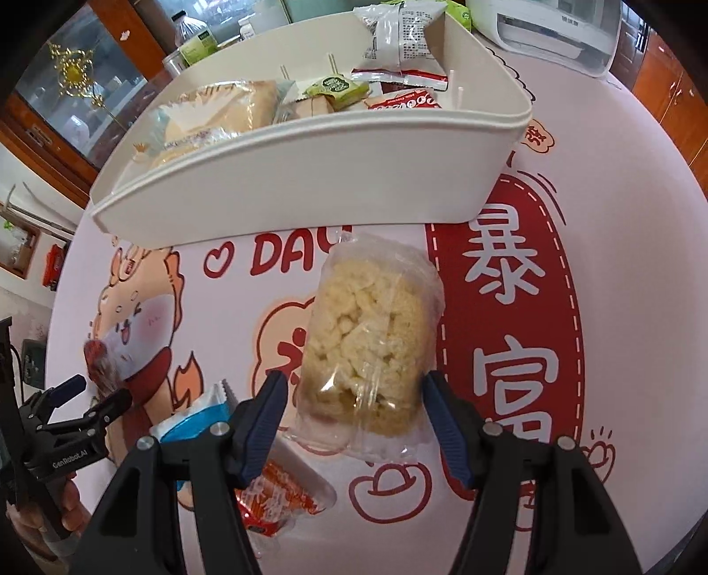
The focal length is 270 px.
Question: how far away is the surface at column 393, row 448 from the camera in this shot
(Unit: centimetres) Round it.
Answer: It's roughly 12 cm from the lens.

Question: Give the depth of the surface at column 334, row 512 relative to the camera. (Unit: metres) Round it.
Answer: Close to 0.12 m.

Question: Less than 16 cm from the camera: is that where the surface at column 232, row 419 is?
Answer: yes

